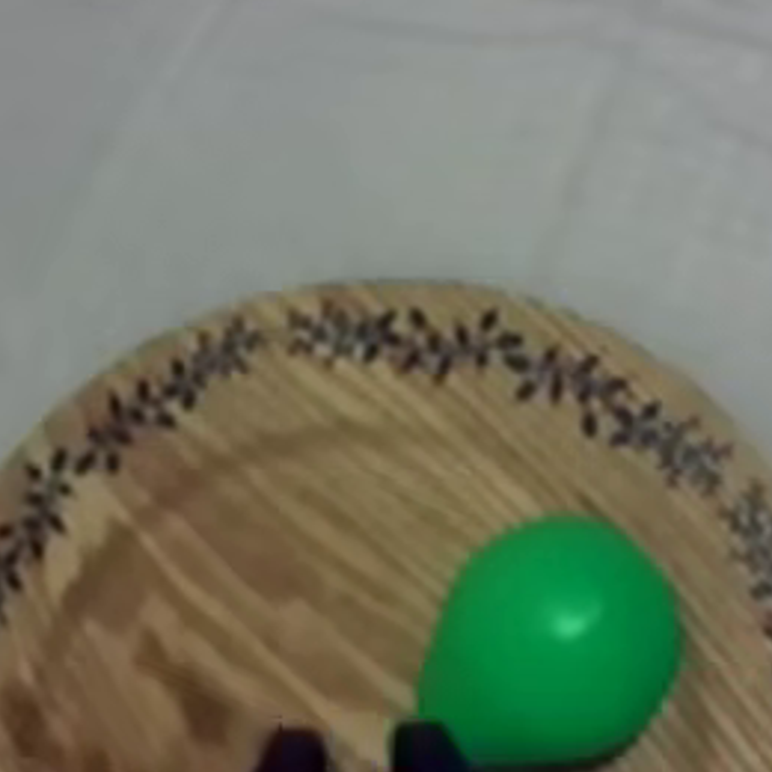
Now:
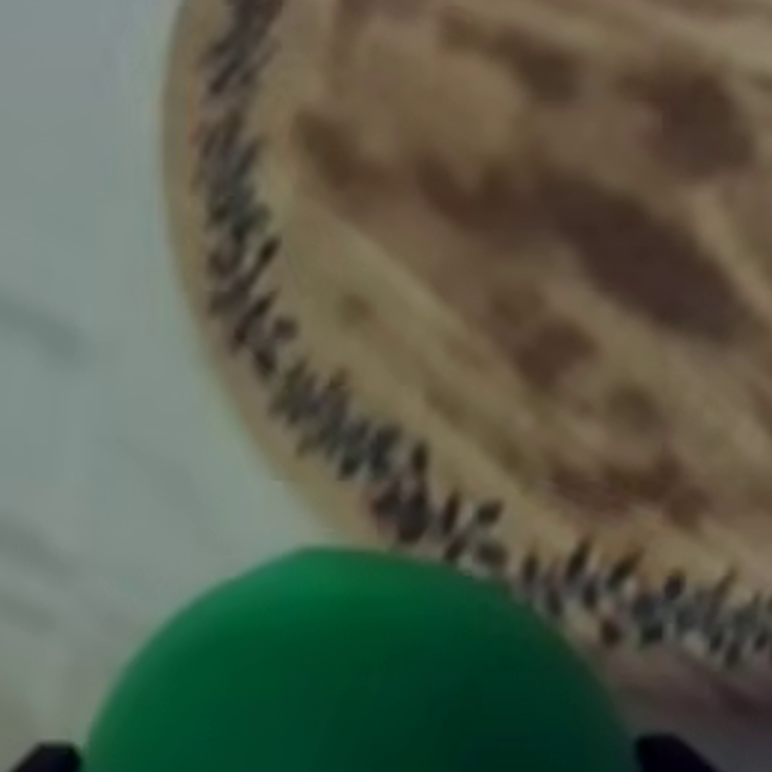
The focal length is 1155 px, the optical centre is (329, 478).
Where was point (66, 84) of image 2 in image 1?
out of view
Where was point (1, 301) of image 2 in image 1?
out of view
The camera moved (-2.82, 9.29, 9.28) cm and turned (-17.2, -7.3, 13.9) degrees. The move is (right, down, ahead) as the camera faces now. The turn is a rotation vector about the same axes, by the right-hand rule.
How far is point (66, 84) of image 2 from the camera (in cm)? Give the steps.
In image 1: out of view, so can't triangulate
Depth by eye ≈ 37.1 cm
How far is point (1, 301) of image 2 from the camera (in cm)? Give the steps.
In image 1: out of view, so can't triangulate
Depth by eye ≈ 39.4 cm
